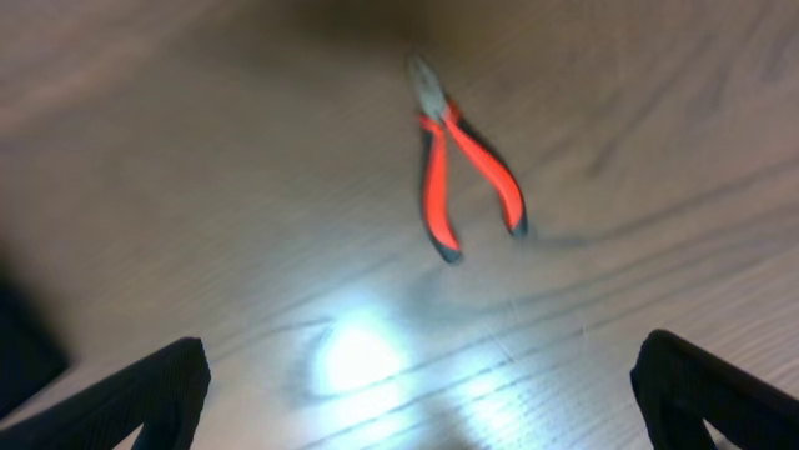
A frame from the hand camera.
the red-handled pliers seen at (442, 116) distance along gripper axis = 6.3 inches.
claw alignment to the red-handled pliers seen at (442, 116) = Right by 1.0 inches and up by 1.2 inches.
